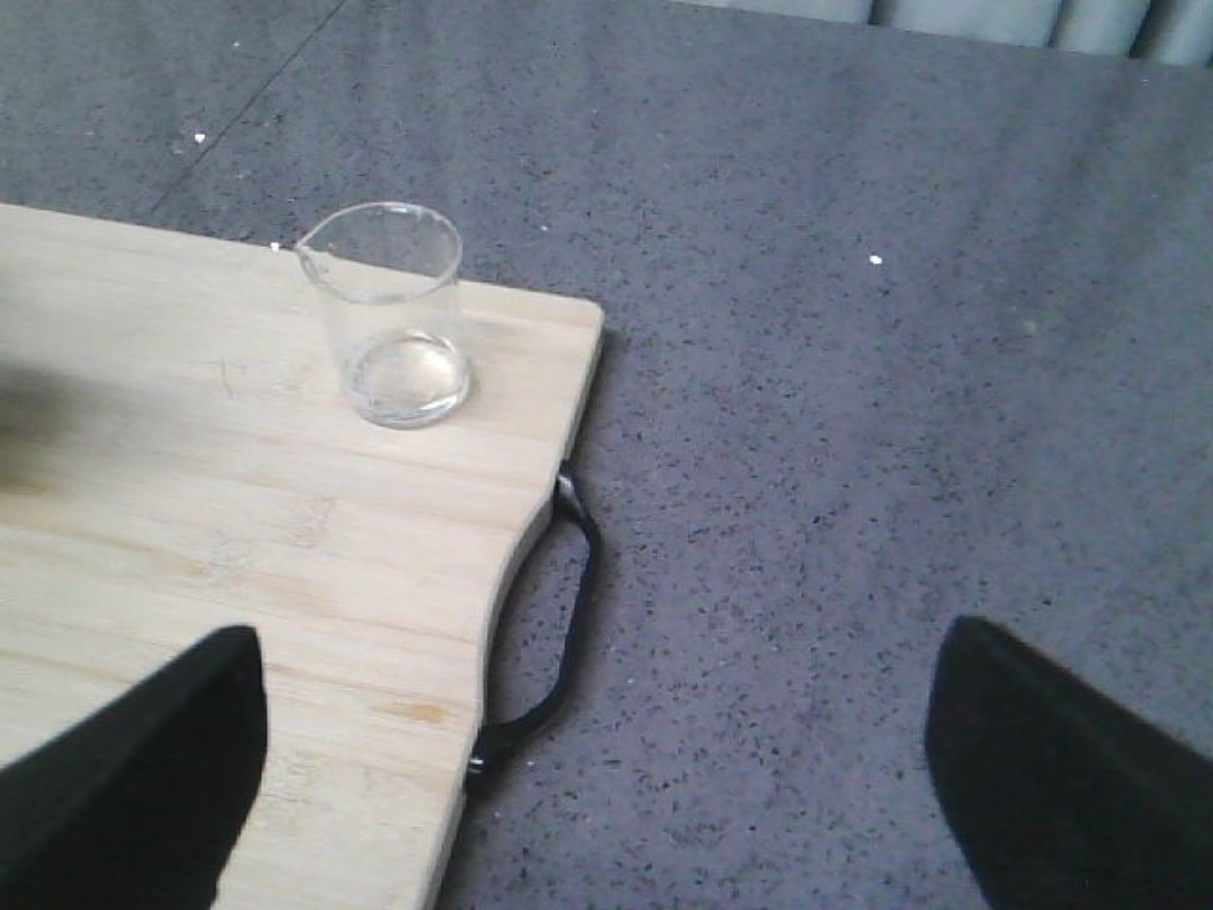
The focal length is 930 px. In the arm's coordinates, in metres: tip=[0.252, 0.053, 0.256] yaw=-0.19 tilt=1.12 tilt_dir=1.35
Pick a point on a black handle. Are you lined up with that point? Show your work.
Black handle: pixel (582, 609)
Where the gripper would land if lowered straight down: below the picture
Offset right in the picture ≈ -0.001 m
Offset up in the picture ≈ 0.097 m
Picture right, in the arm's axes = (cos(yaw), sin(yaw)) = (cos(-0.19), sin(-0.19)) = (0.982, -0.189)
Picture up, in the arm's axes = (-sin(yaw), cos(yaw)) = (0.189, 0.982)
Move = offset right × picture right + offset up × picture up = -0.001 × (0.982, -0.189) + 0.097 × (0.189, 0.982) = (0.017, 0.095) m
New position = tip + move = (0.252, 0.053) + (0.017, 0.095) = (0.269, 0.148) m
Distance to move = √(0.017² + 0.095²) = 0.097 m
Lined up (within 0.02 m)? 0.097 ≥ 0.02, so no
